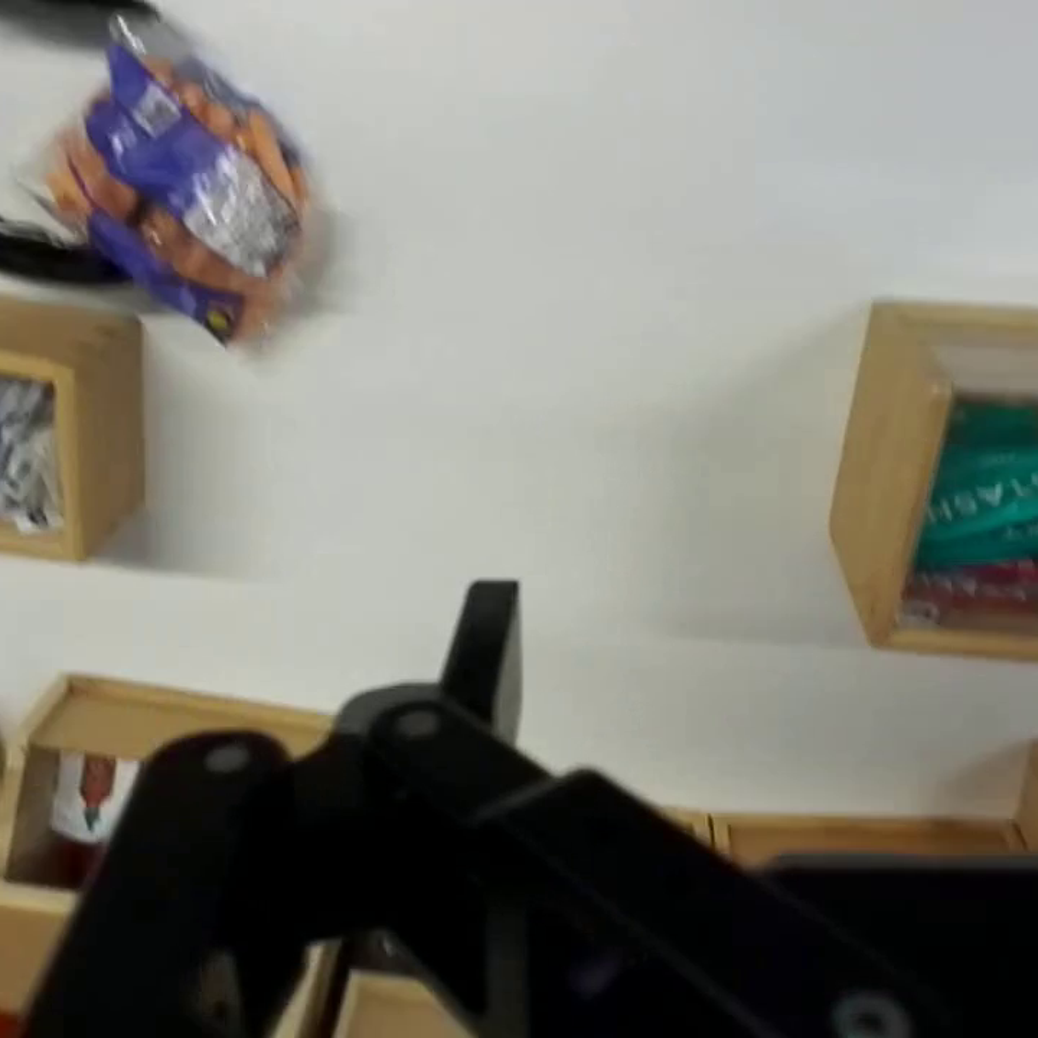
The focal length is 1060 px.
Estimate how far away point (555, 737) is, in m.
0.56
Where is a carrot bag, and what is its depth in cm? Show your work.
Position in the image: (167, 175)
Opposite edges: (119, 265), (252, 99)
Apparent size = sqrt((252 - 119)^2 + (265 - 99)^2) = 213 px
Actual size ≈ 8.4 cm
Distance = focal length * actual size / apparent size = 1060 * 8.4 / 213 = 41.8 cm
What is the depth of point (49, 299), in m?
0.46
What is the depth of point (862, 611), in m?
0.42
